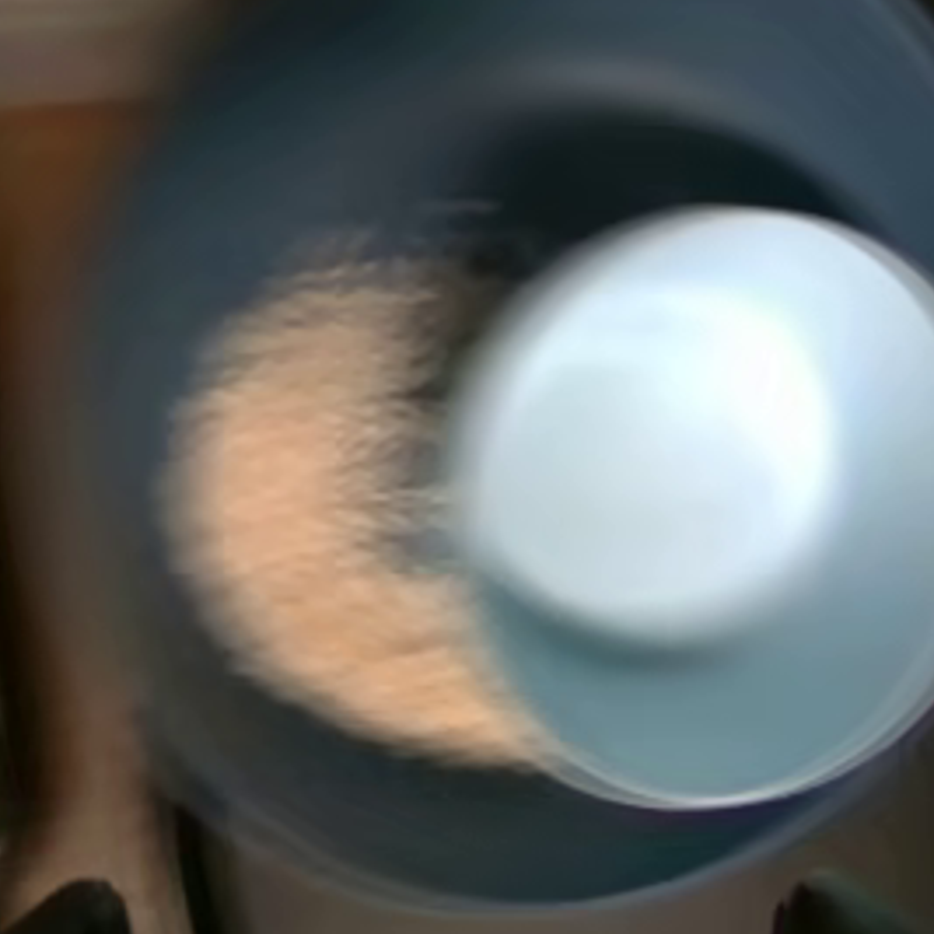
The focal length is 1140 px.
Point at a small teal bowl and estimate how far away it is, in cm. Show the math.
Location: (732, 428)
Edges: (665, 215), (812, 784)
Size in the image = sqrt((812 - 665)^2 + (784 - 215)^2) = 588 px
Physical size: about 12.8 cm
Distance from the camera = focal length * physical size / size in the image = 1140 * 12.8 / 588 = 24.8 cm
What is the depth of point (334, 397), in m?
0.25
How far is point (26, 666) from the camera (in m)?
0.27
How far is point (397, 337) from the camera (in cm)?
25.5
